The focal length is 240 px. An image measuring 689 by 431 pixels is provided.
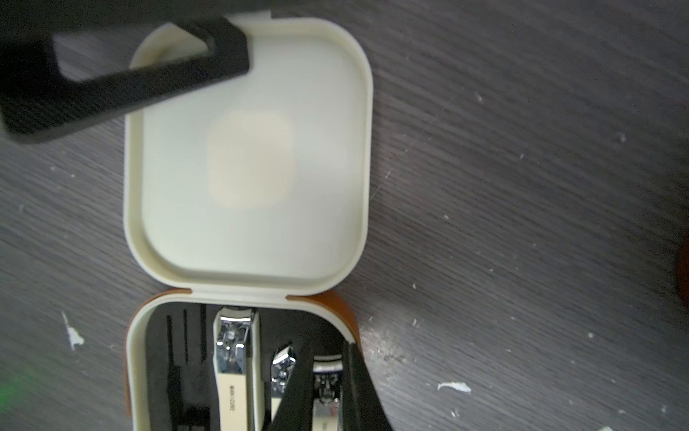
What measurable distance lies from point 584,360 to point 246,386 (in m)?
0.156

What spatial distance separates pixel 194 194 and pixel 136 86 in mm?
42

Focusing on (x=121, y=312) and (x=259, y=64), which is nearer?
(x=259, y=64)

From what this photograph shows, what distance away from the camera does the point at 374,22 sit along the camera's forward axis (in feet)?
0.330

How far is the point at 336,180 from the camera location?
0.344 ft

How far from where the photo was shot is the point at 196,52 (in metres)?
0.102

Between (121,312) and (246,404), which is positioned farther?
(121,312)

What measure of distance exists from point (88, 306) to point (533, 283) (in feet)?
0.730

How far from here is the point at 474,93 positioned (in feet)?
0.335

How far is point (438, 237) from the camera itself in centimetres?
11.0

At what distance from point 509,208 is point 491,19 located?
2.88 inches

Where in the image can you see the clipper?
[327, 388]

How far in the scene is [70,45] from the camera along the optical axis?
0.108 meters

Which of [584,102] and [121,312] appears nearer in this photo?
[584,102]

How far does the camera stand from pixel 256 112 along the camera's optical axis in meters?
0.100

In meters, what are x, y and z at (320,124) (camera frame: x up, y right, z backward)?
(0.036, -0.007, -0.102)

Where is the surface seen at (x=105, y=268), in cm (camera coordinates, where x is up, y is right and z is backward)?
(-2.5, -11.8, -12.3)

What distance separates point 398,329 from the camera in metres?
0.117
